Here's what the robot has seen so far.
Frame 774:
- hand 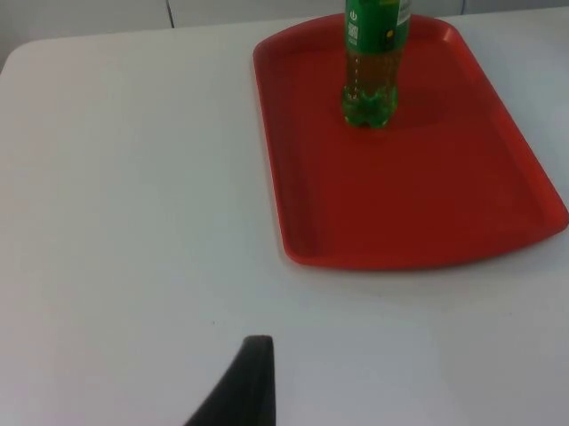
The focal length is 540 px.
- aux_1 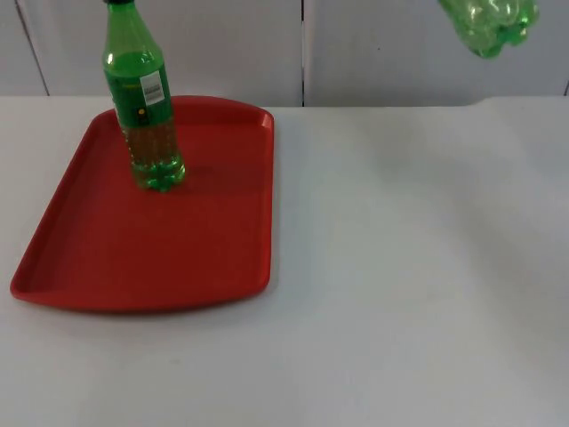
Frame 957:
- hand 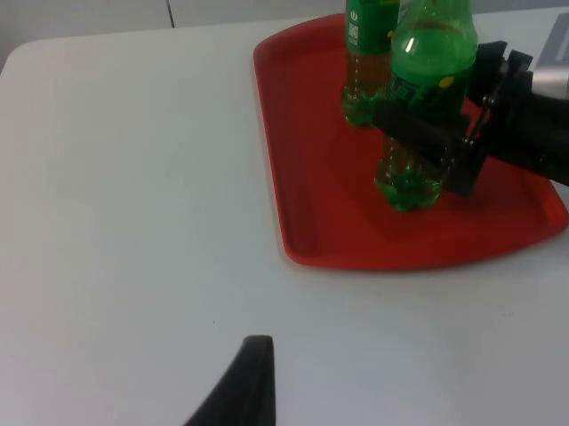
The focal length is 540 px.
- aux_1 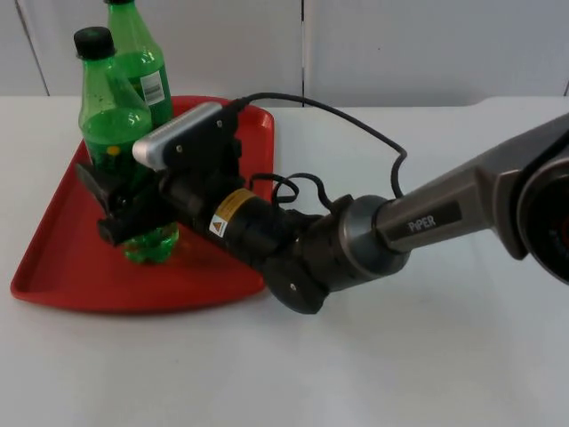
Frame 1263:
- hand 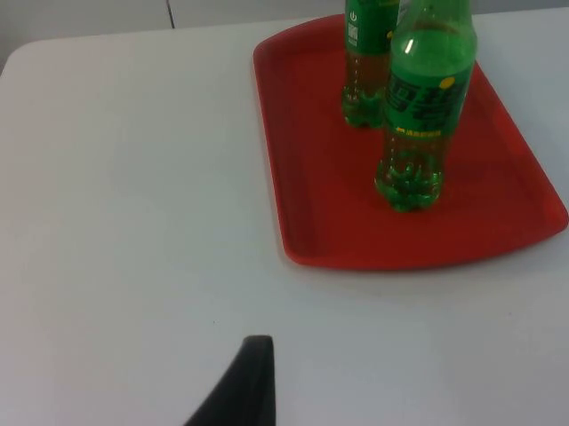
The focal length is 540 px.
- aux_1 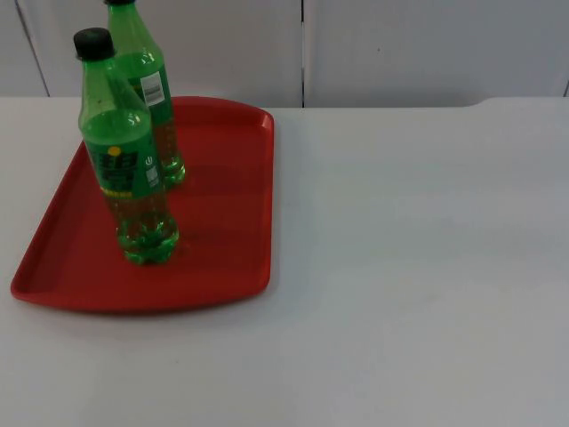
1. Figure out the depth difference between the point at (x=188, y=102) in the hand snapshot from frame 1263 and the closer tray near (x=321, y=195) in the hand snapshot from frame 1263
around 0.103 metres
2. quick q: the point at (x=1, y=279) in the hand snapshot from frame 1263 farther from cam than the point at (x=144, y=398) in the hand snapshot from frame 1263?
yes
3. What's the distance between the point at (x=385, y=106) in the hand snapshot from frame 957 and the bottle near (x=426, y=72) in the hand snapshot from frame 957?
around 0.055 metres
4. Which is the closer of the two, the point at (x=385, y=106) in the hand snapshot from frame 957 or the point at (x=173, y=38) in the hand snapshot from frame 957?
the point at (x=385, y=106) in the hand snapshot from frame 957
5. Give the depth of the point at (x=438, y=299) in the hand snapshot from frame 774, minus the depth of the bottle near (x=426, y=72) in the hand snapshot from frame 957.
0.061 metres
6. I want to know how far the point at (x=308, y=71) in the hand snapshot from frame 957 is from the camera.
around 0.655 metres
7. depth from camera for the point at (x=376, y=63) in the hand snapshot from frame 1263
around 0.521 metres
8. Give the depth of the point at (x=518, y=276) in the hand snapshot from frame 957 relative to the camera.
around 0.463 metres
